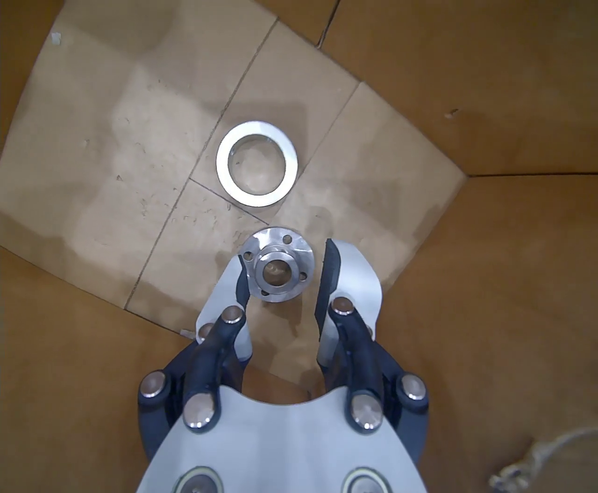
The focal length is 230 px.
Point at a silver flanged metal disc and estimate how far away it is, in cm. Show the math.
Pixel: (277, 256)
Edges: (269, 227), (288, 299)
Size in the image = √((288 - 269)² + (299 - 227)²) = 74 px
Physical size ≈ 5.4 cm
Distance from the camera = focal length · physical size / size in the image = 230 · 5.4 / 74 = 16.8 cm
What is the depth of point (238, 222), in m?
0.165
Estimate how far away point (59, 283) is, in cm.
15.8
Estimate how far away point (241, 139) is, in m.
0.145
